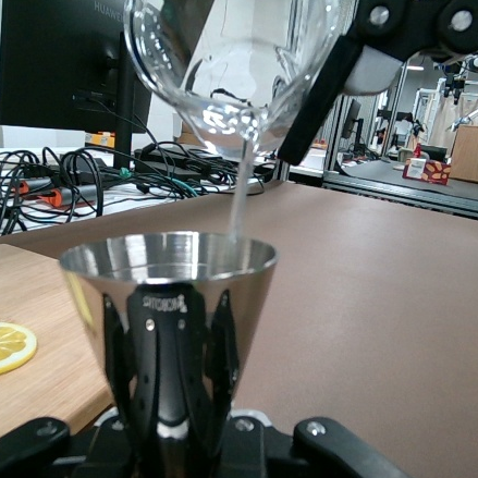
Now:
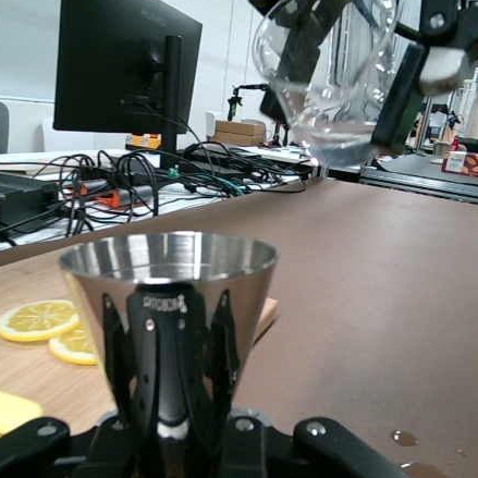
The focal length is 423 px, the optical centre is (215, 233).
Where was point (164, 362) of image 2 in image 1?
on the gripper
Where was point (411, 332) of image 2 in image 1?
[341, 340]
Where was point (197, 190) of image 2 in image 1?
[150, 190]
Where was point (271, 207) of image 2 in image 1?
[227, 209]
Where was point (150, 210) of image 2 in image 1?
[94, 210]
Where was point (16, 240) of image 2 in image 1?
out of view
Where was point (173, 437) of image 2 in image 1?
moved
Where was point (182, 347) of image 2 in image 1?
on the gripper
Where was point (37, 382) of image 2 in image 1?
out of view
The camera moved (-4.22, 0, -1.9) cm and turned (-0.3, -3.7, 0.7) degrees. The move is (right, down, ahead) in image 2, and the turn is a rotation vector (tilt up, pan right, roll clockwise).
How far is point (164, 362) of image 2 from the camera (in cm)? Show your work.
Same point in image 1: it moves with the camera, so can't triangulate
Depth ≈ 8.3 cm
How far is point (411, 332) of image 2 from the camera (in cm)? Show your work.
Same point in image 1: (341, 340)
Lens distortion: small
With the camera's turn undone = (341, 340) rotated by (0.3, 3.7, -0.7) degrees = (373, 338)
Shift in x = 373 − 411 = -38 px
Pixels from centre = 373 − 215 = 158 px
Depth = (focal length × move right − pixels from centre × move ahead) ÷ shift = (423 × (-4.22) − 158 × (-1.9)) ÷ (-38) = (-1785.06 − (-300.2)) ÷ (-38) = -1484.86 ÷ (-38) = 39.1 cm
